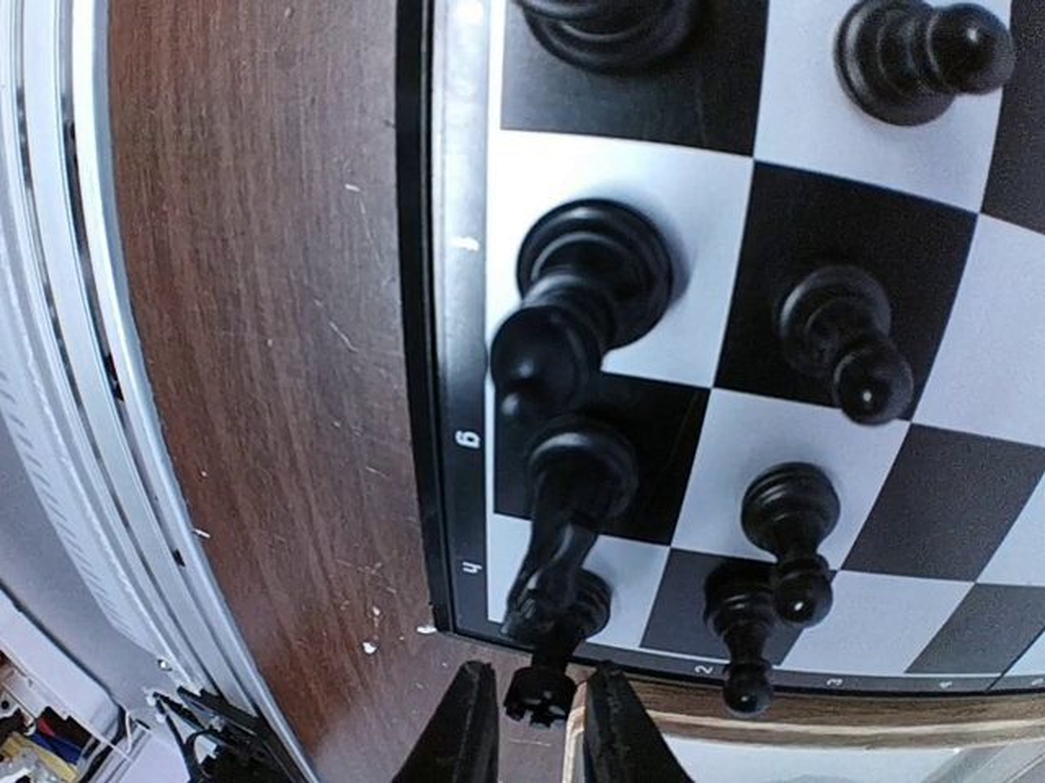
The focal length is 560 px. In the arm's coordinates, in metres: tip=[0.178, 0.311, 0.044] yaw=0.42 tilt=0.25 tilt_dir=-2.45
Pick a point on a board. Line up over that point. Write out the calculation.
Board: at (742, 147)
Where the gripper would land: (540, 684)
Gap right in the image ≈ 0.023 m
Gap up in the image ≈ 0.088 m
Image right, in the arm's axes = (cos(yaw), sin(yaw)) = (cos(0.42), sin(0.42)) = (0.913, 0.408)
Image up, in the arm's axes = (-sin(yaw), cos(yaw)) = (-0.408, 0.913)
Move = gap right × image right + gap up × image up = 0.023 × (0.913, 0.408) + 0.088 × (-0.408, 0.913) = (-0.015, 0.090) m
Target = tip + move = (0.178, 0.311) + (-0.015, 0.090) = (0.163, 0.401) m
Distance to move = √((-0.015)² + 0.090²) = 0.091 m
Already lined up (within 0.02 m)? 0.091 ≥ 0.02, so no
